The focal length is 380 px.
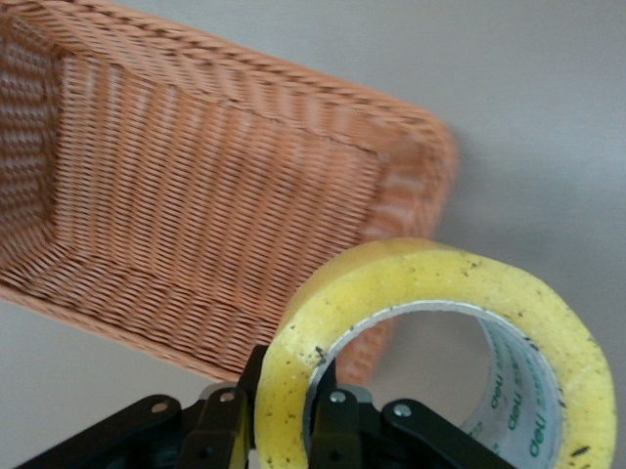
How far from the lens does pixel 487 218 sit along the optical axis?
30.3cm

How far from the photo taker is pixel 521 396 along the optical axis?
0.13 meters

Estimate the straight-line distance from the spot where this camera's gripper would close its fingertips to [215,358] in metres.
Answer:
0.17

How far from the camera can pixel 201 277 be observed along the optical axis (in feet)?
1.14

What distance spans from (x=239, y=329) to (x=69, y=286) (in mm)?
153

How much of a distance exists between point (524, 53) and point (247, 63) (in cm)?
19.4

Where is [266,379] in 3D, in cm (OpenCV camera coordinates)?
(-1.5, 4.3, 11.6)

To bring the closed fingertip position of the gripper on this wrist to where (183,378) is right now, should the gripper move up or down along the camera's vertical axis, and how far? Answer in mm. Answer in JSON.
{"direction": "down", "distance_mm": 83}

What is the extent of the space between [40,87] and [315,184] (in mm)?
232

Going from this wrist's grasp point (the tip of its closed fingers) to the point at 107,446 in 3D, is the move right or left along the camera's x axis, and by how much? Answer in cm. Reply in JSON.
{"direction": "left", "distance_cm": 4.3}

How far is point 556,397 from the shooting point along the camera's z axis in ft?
0.36

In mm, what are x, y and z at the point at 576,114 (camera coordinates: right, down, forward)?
(189, -90, 273)

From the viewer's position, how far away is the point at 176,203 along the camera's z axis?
328 mm

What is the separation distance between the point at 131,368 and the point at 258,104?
12.01 inches

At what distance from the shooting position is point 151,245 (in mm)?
343

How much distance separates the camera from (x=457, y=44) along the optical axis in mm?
269

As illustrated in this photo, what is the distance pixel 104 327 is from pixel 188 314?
6.7cm

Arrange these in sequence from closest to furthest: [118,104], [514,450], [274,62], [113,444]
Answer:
[113,444]
[514,450]
[274,62]
[118,104]

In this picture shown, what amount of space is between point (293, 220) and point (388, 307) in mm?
215

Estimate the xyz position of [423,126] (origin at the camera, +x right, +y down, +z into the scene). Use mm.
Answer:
(65, -68, 230)

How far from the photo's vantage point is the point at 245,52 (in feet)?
0.76

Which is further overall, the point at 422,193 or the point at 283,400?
the point at 422,193

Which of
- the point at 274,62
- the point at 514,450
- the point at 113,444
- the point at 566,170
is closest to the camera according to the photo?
the point at 113,444

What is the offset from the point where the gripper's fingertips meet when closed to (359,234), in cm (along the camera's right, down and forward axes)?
(4.6, -6.5, 15.0)

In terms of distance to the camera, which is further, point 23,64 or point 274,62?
point 23,64

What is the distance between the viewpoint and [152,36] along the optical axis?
238mm

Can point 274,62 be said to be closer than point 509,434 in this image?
No
